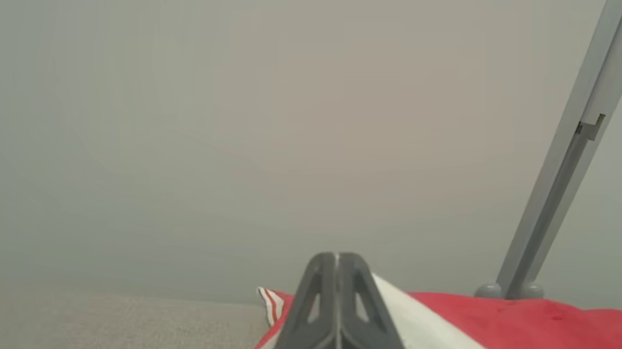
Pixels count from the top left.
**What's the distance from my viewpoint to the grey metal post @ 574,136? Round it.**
Approximately 0.58 meters.

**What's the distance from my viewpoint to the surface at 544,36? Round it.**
Approximately 0.52 meters.

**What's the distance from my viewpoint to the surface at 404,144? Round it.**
Approximately 0.56 meters.

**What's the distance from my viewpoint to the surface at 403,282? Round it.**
Approximately 0.63 meters.

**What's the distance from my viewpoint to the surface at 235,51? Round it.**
Approximately 0.51 meters.

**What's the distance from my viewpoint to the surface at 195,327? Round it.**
Approximately 0.26 meters.

